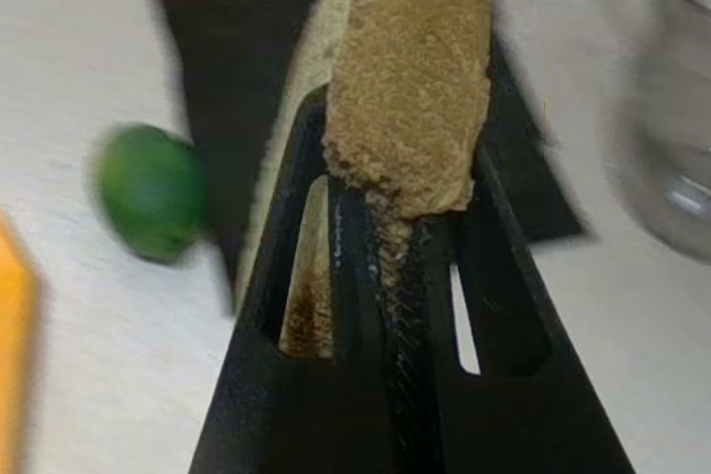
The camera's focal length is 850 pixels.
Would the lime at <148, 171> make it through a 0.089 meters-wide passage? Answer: yes
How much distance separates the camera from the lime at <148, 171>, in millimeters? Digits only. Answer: 492
